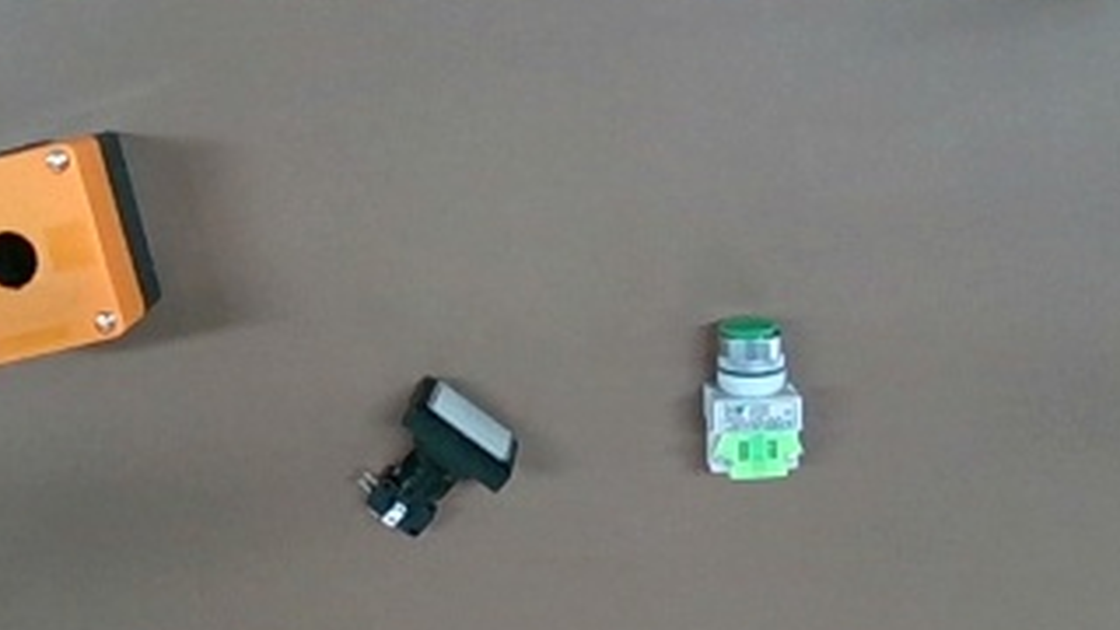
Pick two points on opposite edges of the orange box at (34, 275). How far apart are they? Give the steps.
Real size ≈ 7.7 cm
Opposite edges: (4, 156), (55, 353)
Size in the image = √((55 - 4)² + (353 - 156)²) = 203 px
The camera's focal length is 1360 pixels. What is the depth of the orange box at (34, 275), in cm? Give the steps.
Depth = focal length · real size / size in the image = 1360 · 7.7 / 203 = 51.6 cm
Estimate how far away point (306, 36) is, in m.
0.56
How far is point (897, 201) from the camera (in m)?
0.57
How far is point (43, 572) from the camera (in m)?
0.60
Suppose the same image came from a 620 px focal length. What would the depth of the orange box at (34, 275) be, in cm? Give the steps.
Depth = focal length · real size / size in the image = 620 · 7.7 / 203 = 23.5 cm
